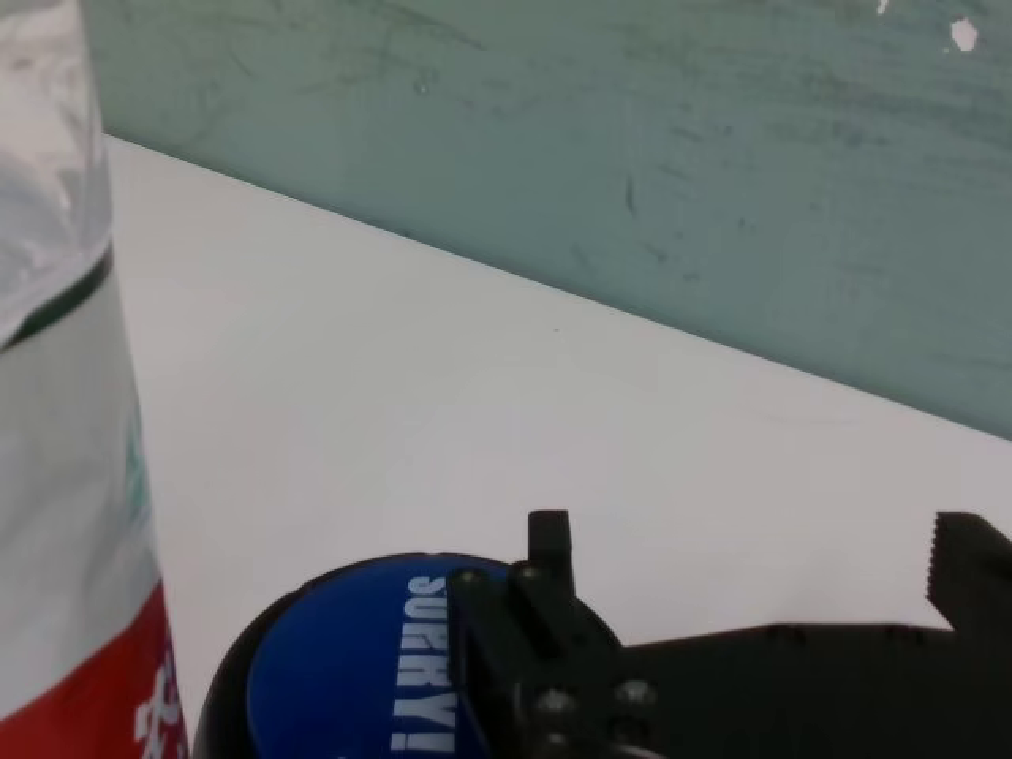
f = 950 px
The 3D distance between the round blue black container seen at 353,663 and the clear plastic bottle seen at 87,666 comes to 7.5cm.
